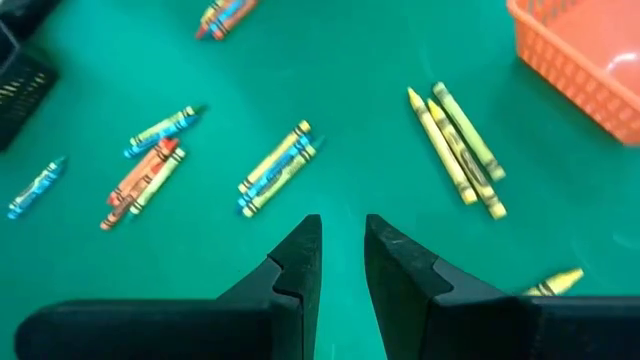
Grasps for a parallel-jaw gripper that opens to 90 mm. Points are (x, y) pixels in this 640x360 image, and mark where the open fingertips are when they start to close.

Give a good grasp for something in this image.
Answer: [[413, 164], [496, 117]]

